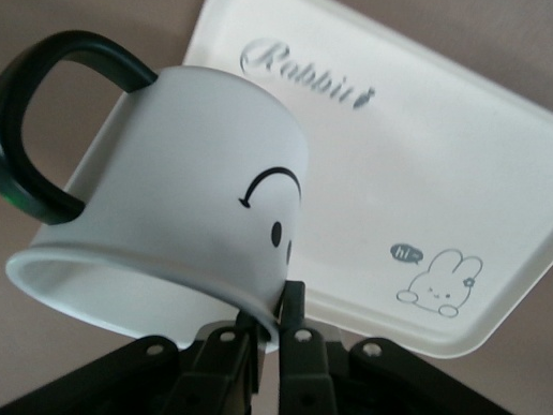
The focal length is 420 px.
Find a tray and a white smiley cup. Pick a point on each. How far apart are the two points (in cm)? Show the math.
Tray: pixel (451, 189), depth ≈ 29.9 cm
White smiley cup: pixel (165, 237), depth ≈ 12.3 cm
Offset in the image plane ≈ 14.9 cm
Depth offset = 29.9 − 12.3 = 17.6 cm
Total distance = √(offset in the image plane² + depth offset²) = √(14.9² + 17.6²) = 23.1 cm
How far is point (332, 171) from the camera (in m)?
0.290
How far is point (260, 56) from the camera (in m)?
0.255
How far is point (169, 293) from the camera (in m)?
0.193
